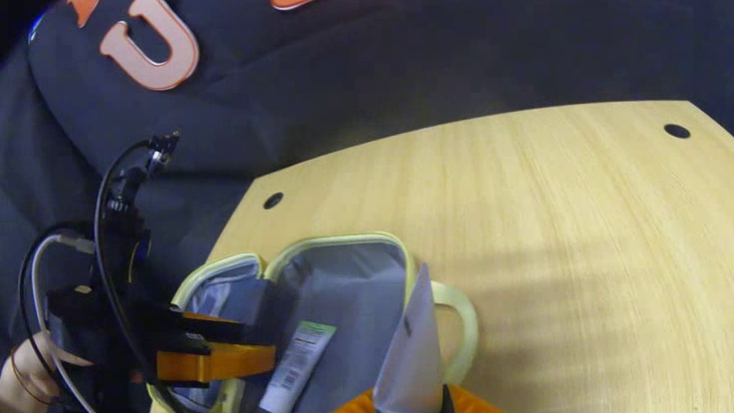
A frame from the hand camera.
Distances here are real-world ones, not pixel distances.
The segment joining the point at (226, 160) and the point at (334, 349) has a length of 0.637 m.
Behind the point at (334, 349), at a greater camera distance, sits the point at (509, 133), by 0.211 m.
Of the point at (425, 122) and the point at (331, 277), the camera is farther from the point at (425, 122).
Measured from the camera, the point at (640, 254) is 0.271 m away.
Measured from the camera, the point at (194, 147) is 0.720 m away.
